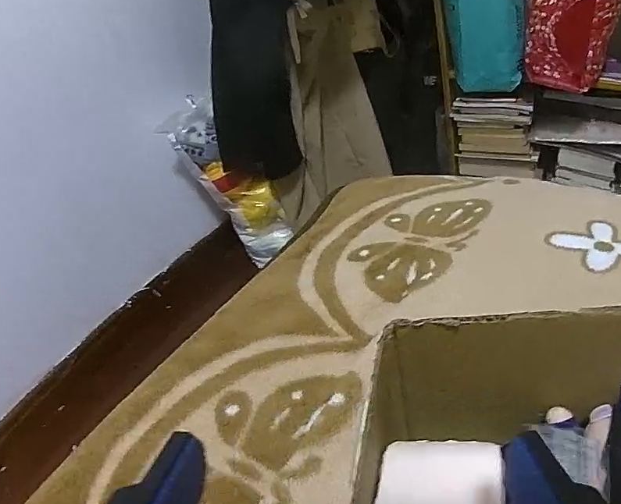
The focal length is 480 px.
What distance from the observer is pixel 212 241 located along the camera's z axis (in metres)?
1.35

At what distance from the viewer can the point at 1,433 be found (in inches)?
34.52

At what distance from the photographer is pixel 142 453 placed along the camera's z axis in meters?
0.33

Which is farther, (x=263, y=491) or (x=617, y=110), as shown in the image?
(x=617, y=110)

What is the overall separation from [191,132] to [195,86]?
16.1 centimetres

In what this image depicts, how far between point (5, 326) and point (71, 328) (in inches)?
7.00

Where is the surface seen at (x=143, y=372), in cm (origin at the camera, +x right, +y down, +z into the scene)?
(-44.2, 30.3, 118.0)

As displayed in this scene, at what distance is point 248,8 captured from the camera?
951mm

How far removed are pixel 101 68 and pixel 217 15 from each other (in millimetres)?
285

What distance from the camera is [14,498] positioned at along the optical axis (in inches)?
32.82

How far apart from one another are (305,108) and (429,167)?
0.36 m

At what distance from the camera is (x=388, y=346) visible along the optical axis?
0.21m

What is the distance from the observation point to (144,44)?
1.04 m

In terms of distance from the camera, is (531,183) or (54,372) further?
(54,372)

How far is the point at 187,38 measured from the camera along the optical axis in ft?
3.70

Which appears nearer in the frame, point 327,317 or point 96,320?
point 327,317

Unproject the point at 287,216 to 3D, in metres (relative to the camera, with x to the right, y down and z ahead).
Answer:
(-0.060, -0.090, 1.219)
